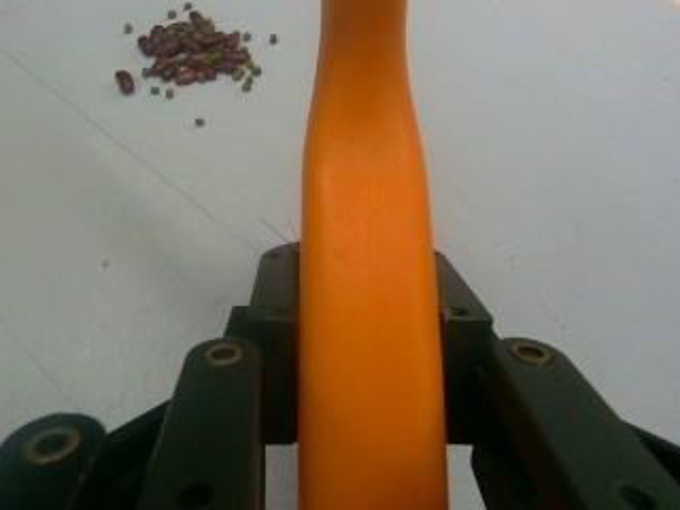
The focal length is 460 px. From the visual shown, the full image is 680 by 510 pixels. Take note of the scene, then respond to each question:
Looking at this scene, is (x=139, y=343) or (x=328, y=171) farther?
(x=139, y=343)

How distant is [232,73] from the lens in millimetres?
254

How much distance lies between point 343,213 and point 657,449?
5.6 centimetres

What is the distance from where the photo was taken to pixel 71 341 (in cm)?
17.7

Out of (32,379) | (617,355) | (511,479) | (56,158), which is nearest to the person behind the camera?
(511,479)

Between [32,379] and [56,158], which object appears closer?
[32,379]

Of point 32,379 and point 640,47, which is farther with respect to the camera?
point 640,47

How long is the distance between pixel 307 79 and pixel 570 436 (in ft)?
0.774

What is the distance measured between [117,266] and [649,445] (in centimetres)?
19.0

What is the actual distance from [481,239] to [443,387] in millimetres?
144

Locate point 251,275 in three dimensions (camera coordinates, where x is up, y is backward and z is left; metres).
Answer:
(-0.009, -0.197, 0.038)

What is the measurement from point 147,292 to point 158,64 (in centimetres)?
13.9

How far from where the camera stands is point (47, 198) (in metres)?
0.208

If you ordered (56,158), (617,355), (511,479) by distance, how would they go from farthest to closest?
(56,158)
(617,355)
(511,479)

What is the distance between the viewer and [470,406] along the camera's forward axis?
0.259ft

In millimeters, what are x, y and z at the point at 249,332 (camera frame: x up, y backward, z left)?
(-13, -78, 15)

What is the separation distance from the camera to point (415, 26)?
282 mm

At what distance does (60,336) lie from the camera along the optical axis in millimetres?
178

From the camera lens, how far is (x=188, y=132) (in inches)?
9.15

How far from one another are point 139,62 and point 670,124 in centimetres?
29.1

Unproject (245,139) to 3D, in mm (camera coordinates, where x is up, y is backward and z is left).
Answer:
(59, -232, 48)

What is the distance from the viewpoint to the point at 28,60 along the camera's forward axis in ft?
0.827

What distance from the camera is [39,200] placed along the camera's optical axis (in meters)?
0.208
